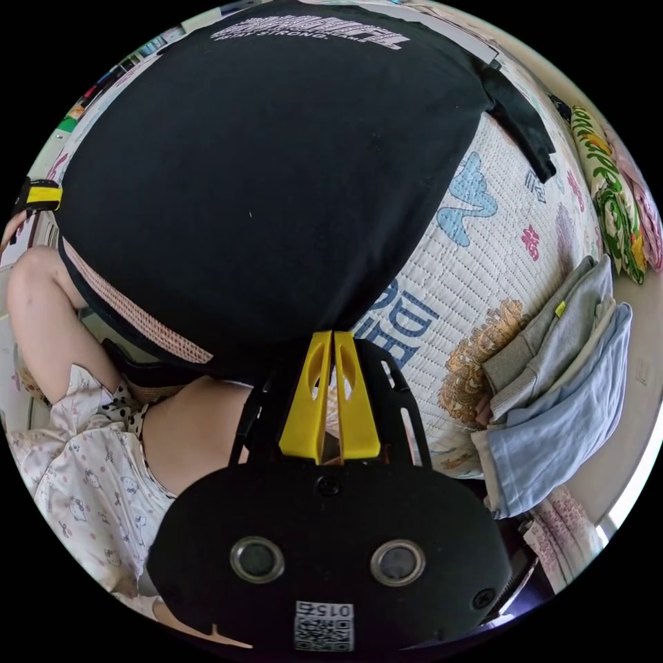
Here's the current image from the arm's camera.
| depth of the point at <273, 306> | 0.203 m |
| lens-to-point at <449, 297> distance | 0.215 m |
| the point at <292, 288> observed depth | 0.200 m |
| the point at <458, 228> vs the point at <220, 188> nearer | The point at <220, 188> |
